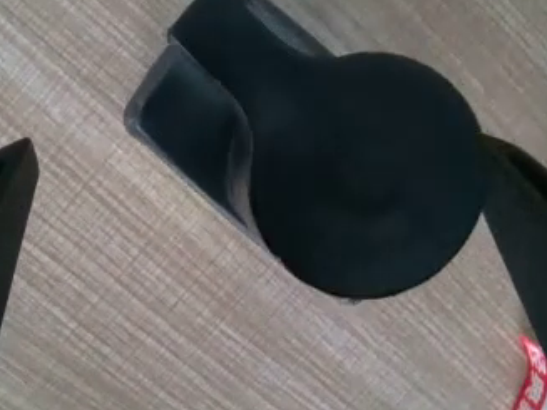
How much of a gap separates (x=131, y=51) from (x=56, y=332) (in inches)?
4.11

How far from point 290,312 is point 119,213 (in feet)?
0.245

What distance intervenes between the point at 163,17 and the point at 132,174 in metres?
0.056

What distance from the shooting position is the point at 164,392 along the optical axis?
206 millimetres

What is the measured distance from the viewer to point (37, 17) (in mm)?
174

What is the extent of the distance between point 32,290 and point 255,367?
0.088m

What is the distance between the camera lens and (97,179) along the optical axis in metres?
0.187

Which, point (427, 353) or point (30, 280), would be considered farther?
point (427, 353)

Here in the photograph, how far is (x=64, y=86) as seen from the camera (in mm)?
179

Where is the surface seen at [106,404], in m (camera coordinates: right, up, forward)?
(-0.063, -0.075, 0.202)

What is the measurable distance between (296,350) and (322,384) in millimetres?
18

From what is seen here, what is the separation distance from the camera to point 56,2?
174mm

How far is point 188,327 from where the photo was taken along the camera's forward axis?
20.4 centimetres

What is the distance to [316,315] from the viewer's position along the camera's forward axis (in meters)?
0.215

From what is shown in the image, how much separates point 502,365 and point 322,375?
76mm

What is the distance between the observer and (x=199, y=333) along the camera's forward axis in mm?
205

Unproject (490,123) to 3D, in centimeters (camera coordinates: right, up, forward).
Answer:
(8.2, 3.1, 21.7)

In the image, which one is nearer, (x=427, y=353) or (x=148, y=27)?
(x=148, y=27)

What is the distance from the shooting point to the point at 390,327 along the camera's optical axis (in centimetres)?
22.3

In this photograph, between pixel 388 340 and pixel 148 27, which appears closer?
pixel 148 27

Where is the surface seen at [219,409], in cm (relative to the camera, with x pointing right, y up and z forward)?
(-2.1, -7.8, 21.2)
